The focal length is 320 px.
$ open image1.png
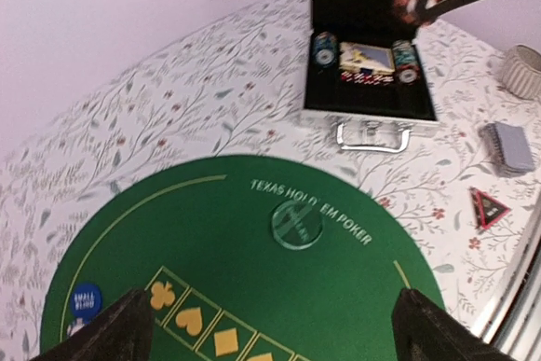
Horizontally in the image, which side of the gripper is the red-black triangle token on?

right

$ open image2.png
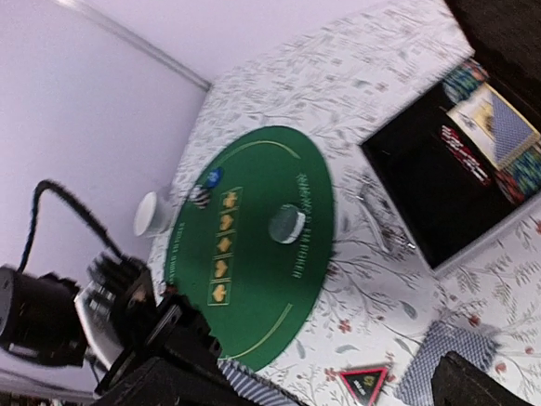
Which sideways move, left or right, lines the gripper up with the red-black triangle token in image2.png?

right

